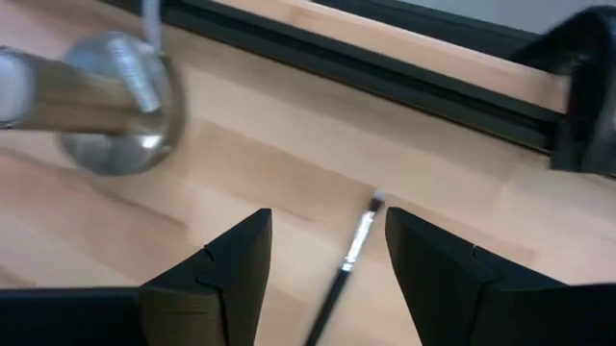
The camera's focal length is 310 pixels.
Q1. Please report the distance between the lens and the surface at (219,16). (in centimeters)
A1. 20.1 centimeters.

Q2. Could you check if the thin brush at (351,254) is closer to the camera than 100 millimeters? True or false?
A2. False.

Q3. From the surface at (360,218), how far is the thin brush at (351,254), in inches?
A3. 0.9 inches.

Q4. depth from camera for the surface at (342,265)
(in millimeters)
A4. 202 millimeters.

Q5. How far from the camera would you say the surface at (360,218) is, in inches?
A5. 7.8 inches.

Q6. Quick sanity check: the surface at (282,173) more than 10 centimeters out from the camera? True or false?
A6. True.

